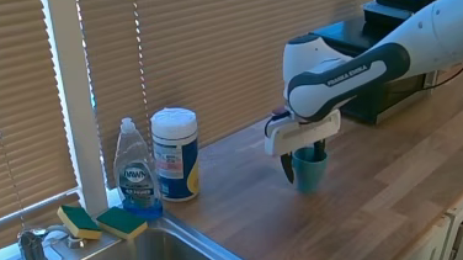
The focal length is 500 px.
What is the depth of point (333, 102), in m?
0.913
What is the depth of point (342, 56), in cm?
100.1
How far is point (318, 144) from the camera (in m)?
1.193
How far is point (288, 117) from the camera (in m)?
1.109
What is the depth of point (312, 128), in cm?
114.1
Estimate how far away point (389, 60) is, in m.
0.815
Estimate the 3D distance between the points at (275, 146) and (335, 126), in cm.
17.1
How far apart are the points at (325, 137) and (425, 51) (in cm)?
41.1
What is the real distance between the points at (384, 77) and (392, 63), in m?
0.027
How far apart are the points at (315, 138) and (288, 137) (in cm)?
8.1
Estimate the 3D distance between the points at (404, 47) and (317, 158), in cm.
45.0
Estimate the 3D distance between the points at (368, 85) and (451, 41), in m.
0.144
